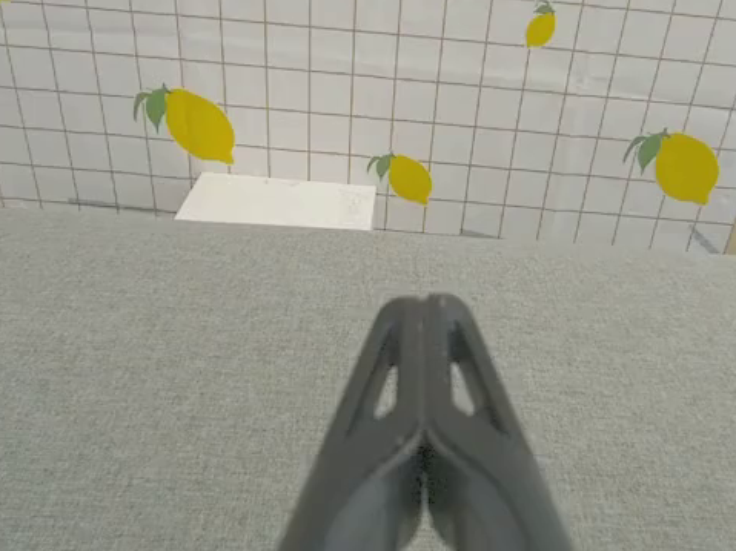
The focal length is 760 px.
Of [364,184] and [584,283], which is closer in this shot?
[584,283]

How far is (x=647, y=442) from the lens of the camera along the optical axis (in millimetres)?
289

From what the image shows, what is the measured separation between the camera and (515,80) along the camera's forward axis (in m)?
0.868

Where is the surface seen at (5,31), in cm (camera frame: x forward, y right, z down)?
(87.5, -41.9, -28.4)

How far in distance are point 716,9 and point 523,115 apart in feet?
0.784

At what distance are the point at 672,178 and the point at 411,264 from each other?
25.23 inches

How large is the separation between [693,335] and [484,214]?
624mm

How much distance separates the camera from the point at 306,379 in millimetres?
313

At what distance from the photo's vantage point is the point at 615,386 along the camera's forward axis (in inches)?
12.49

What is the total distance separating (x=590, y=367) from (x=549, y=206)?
656mm

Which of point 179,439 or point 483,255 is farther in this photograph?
point 483,255

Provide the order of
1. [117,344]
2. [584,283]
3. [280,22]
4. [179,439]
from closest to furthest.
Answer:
1. [179,439]
2. [117,344]
3. [584,283]
4. [280,22]

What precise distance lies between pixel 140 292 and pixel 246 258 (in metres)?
0.060

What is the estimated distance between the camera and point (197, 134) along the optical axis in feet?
3.058

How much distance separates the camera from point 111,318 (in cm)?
34.7

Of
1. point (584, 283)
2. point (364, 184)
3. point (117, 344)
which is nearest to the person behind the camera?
point (117, 344)

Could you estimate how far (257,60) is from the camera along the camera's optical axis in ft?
2.872

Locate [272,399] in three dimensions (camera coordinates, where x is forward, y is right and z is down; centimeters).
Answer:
(30.3, -3.8, 5.0)

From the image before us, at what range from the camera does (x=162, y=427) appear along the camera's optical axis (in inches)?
11.29

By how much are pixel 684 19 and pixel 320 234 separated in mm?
603

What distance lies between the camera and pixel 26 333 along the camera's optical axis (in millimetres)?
334

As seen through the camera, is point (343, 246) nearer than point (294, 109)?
Yes

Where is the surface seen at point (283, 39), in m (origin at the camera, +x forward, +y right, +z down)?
(0.861, -0.096, -0.272)
